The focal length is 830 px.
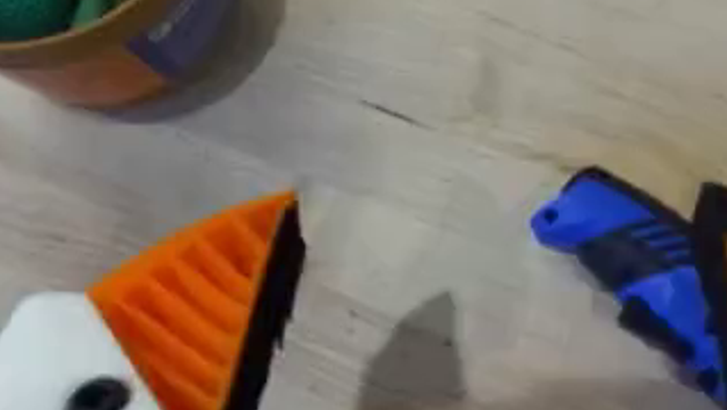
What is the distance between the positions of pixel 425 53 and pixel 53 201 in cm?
19.2

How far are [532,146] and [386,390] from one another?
13.2 cm

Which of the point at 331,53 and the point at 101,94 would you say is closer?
the point at 101,94

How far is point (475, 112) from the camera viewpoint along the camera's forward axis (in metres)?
0.403

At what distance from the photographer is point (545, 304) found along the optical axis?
0.375 metres

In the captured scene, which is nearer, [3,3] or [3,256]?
[3,3]

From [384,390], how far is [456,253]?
0.070 metres

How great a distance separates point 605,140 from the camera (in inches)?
15.32

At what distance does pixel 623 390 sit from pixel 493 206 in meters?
0.102

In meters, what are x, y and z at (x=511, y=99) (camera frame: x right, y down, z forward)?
(0.073, -0.052, 0.401)

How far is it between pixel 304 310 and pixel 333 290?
1.6 cm

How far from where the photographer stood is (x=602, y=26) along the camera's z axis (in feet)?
1.325

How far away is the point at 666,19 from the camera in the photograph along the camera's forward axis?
0.399 metres

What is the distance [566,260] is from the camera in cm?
37.8

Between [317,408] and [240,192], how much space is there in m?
0.109

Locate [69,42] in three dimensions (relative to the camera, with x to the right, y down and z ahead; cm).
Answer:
(-11.0, -6.2, 33.2)

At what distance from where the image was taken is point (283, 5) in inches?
17.00

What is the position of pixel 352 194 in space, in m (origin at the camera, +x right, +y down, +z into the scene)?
(-0.005, -0.005, 0.402)

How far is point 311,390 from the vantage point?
38.2 centimetres

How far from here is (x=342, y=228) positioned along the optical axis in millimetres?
398

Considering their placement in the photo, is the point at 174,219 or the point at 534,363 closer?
the point at 534,363
